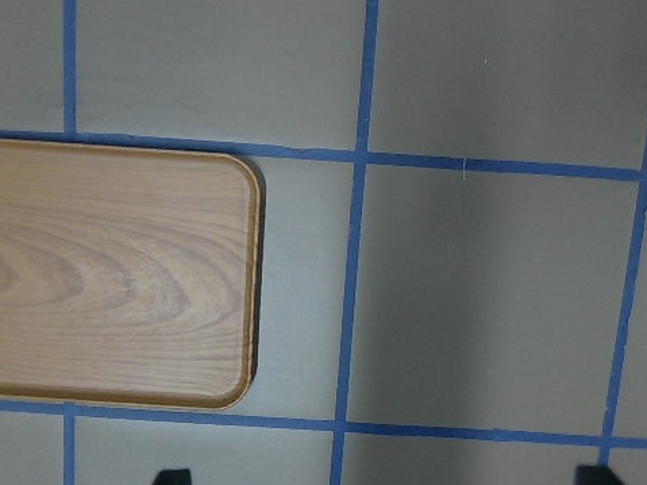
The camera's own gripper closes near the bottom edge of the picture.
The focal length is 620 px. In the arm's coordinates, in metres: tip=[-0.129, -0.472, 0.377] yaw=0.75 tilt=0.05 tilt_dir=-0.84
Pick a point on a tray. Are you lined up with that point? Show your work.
Tray: at (70, 272)
Spot straight below the gripper: (345, 257)
Error right in the picture ~ -0.235 m
Error up in the picture ~ -0.010 m
Picture right, in the arm's axes = (cos(yaw), sin(yaw)) = (cos(0.75), sin(0.75)) = (0.732, 0.682)
Picture up, in the arm's axes = (-sin(yaw), cos(yaw)) = (-0.682, 0.732)
Move = error right * picture right + error up * picture up = -0.235 * (0.732, 0.682) + (-0.010) * (-0.682, 0.732) = (-0.165, -0.168) m
Goal = tip + move = (-0.129, -0.472) + (-0.165, -0.168) = (-0.294, -0.640) m
Length of the move = sqrt((-0.165)**2 + (-0.168)**2) = 0.235 m
Lined up (within 0.02 m)? 0.235 >= 0.02, so no
